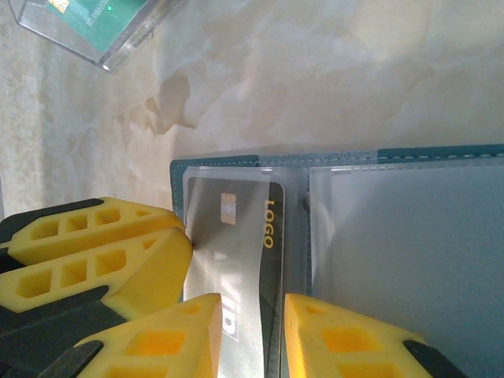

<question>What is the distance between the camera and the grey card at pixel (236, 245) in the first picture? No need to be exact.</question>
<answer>11 cm.</answer>
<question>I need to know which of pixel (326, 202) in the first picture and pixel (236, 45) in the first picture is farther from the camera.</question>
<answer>Pixel (236, 45) in the first picture.</answer>
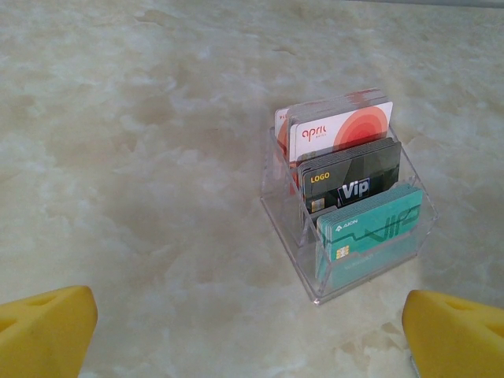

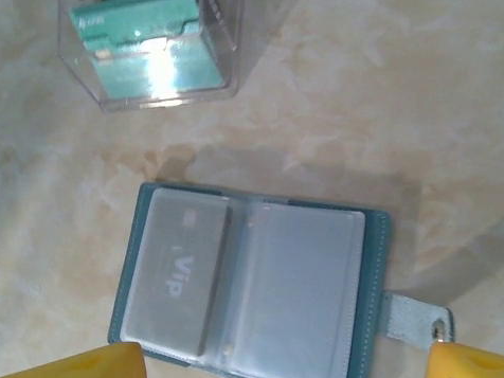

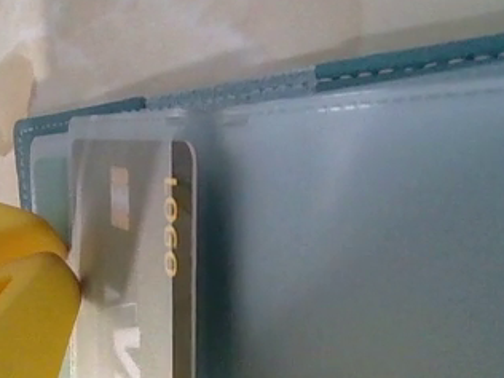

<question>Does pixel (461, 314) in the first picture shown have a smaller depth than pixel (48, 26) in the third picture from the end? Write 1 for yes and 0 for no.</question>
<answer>1</answer>
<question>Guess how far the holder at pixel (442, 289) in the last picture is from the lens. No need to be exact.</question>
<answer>8 cm.</answer>
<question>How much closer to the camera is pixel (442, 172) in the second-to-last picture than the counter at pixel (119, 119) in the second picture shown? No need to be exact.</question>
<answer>6 cm.</answer>
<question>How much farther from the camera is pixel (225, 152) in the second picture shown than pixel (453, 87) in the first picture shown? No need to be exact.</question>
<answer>21 cm.</answer>
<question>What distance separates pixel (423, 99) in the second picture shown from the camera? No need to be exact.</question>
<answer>37 cm.</answer>
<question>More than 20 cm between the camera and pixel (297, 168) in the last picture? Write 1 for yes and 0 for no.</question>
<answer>0</answer>
